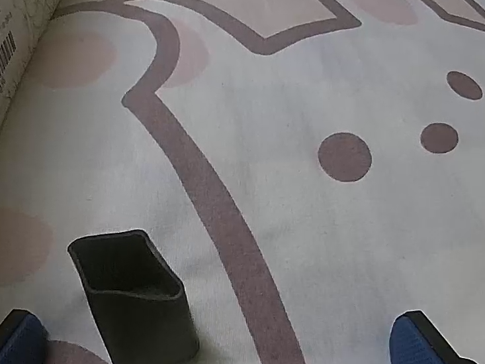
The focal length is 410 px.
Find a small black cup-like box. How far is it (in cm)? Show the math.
Position in the image: (136, 297)
Endpoints: (93, 315), (181, 281)
Size in the image = sqrt((181 - 93)^2 + (315 - 281)^2) = 94 px
Real size ≈ 2.1 cm
Distance from the camera = focal length * real size / size in the image = 410 * 2.1 / 94 = 9.2 cm
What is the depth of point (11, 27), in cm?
14.6
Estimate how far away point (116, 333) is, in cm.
8.7
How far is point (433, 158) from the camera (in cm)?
13.6
